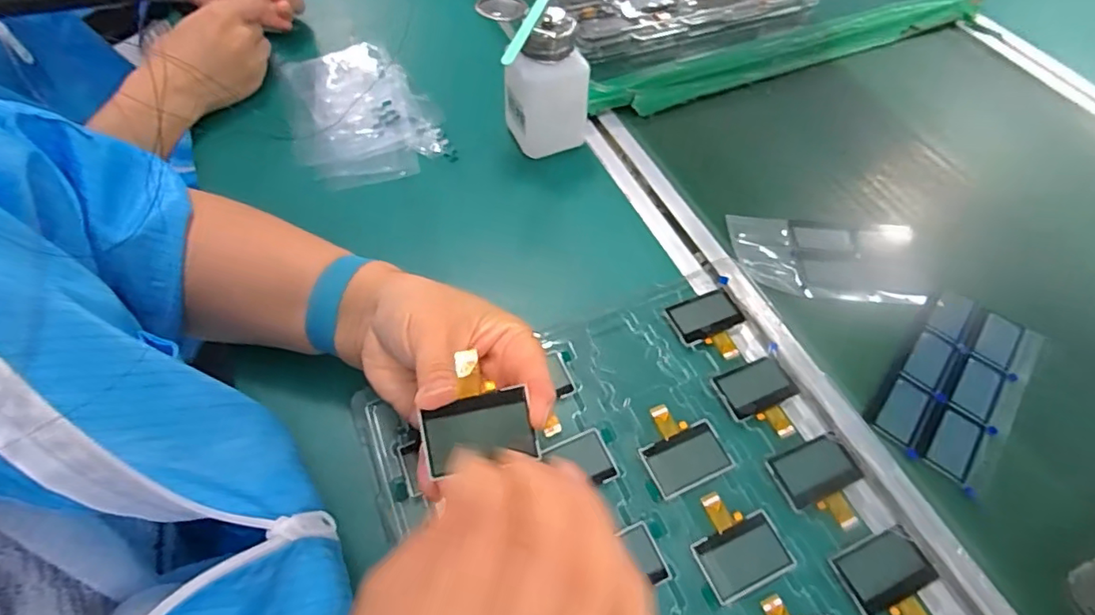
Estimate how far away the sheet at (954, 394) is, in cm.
35.8
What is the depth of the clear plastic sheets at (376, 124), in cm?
48.4
